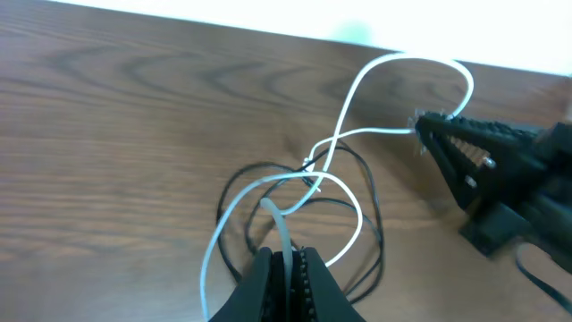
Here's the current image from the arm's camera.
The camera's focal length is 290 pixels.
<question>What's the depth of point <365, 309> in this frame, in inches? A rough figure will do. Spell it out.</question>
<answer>Sixteen inches</answer>
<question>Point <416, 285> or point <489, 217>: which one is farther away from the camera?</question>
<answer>Point <416, 285></answer>
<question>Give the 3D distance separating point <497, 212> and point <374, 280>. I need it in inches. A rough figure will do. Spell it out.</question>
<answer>Eleven inches</answer>
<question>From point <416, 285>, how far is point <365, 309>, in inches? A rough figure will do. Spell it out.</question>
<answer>Four inches</answer>
